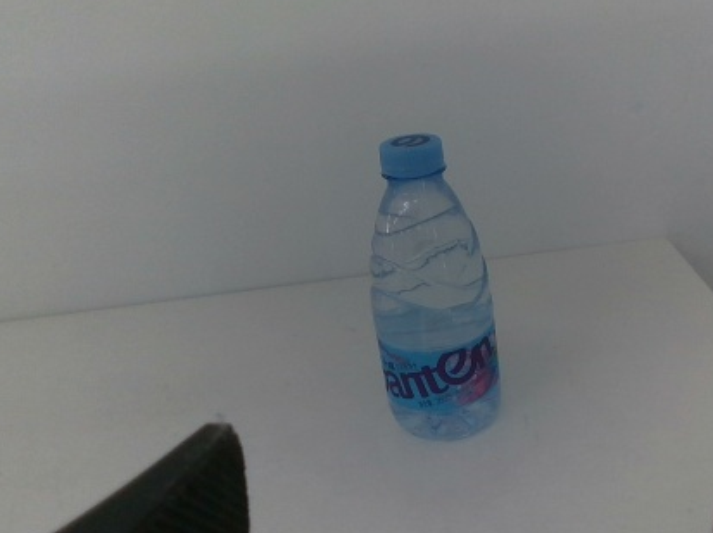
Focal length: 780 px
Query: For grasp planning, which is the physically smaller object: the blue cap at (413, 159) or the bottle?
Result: The blue cap.
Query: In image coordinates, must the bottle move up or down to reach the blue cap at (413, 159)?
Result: Up.
